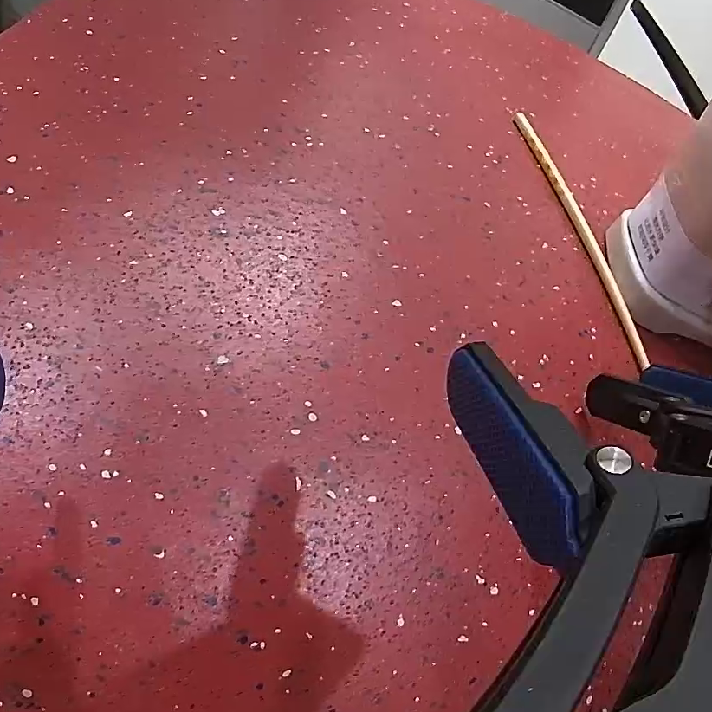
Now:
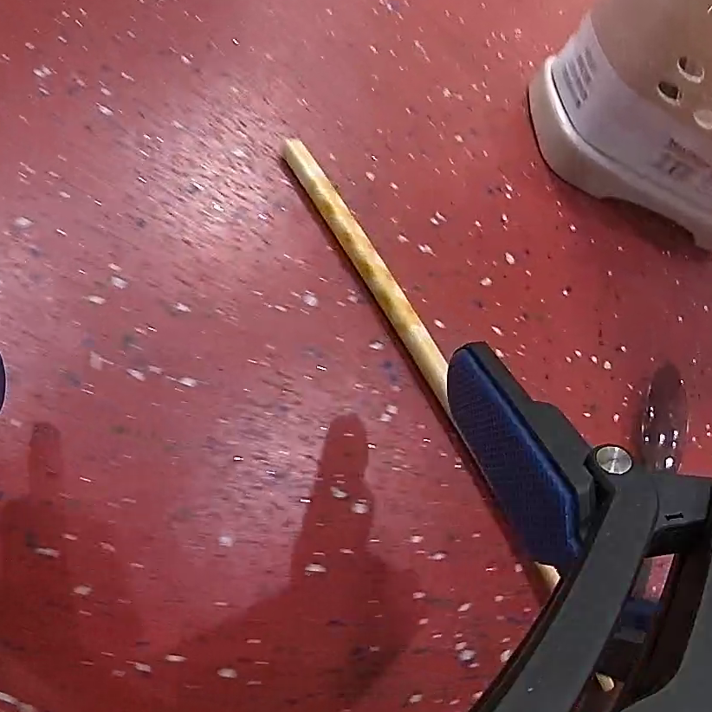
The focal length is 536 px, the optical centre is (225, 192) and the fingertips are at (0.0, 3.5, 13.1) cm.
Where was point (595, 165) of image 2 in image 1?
[661, 309]
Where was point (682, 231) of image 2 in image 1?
out of view
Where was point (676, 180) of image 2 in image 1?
out of view
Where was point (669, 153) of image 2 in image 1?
out of view
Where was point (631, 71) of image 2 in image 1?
[698, 233]
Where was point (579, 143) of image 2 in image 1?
[649, 290]
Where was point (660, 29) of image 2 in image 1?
out of view
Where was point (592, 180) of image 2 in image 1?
[657, 321]
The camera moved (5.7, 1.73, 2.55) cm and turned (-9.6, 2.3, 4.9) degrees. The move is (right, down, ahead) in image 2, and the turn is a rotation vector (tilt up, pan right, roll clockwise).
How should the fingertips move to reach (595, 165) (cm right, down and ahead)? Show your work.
Match in image 1: (661, 309)
Lens distortion: too large to triangulate
Depth by eye ≈ 19.5 cm
Right of the camera ≈ 16.3 cm
Down from the camera ≈ -1.2 cm
From the fingertips = (right, down, depth) - fingertips = (16.3, -1.2, 19.5) - (0.0, 3.5, 13.1) = (16.3, -4.7, 6.4) cm
Is that point where the fingertips would close? no
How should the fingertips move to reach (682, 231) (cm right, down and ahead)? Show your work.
Match in image 1: out of view, so can't triangulate
Depth by eye ≈ 21.4 cm
Right of the camera ≈ 25.2 cm
Down from the camera ≈ 2.1 cm
From the fingertips = (right, down, depth) - fingertips = (25.2, 2.1, 21.4) - (0.0, 3.5, 13.1) = (25.2, -1.4, 8.3) cm
Is that point where the fingertips would close? no
